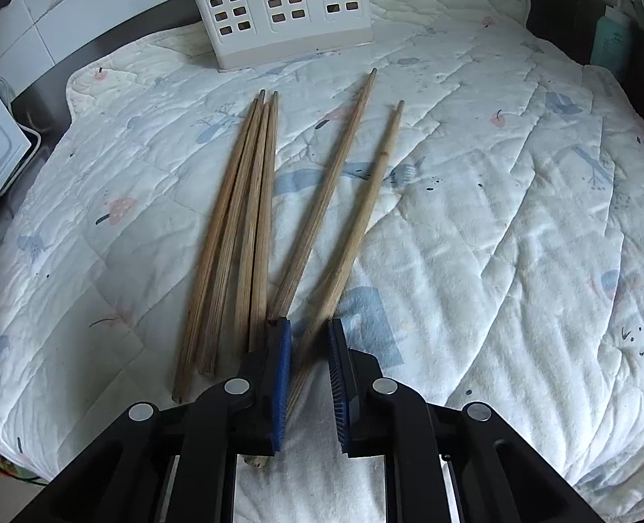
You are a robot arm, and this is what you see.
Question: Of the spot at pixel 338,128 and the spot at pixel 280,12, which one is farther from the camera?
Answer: The spot at pixel 280,12 is farther.

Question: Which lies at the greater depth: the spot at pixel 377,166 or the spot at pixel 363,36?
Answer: the spot at pixel 363,36

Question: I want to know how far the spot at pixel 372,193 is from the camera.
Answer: Depth: 6.4 inches.

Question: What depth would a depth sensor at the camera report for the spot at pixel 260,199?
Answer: Roughly 6.8 inches from the viewpoint.

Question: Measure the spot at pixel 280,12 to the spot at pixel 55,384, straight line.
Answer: approx 15.3 inches

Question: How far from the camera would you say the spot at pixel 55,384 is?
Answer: I'd estimate 4.9 inches.

